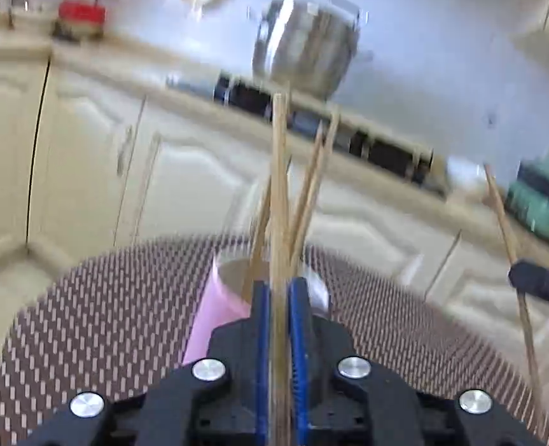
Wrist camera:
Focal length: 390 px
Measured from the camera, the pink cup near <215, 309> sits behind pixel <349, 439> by 7 inches.
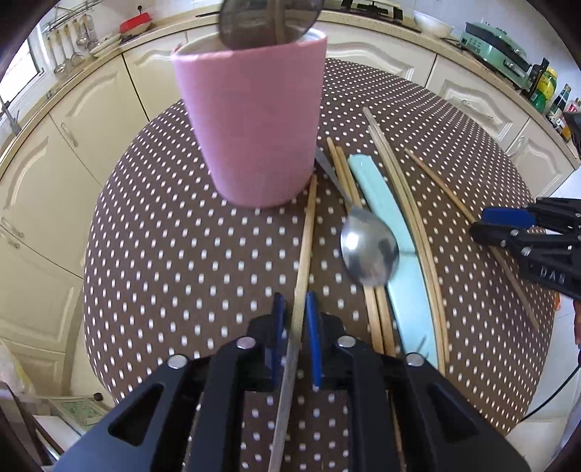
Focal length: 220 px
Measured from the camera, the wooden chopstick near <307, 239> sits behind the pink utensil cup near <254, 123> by 2 inches.
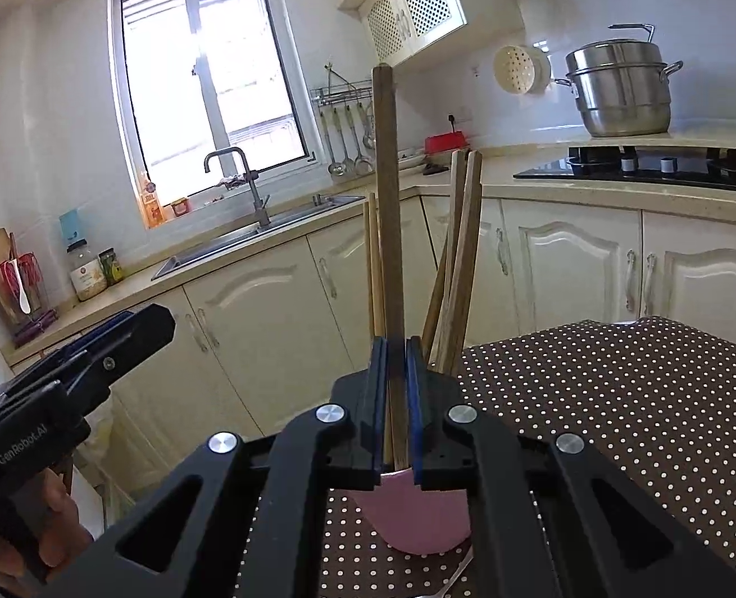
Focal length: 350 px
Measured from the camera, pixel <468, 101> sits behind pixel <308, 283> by 14 inches.
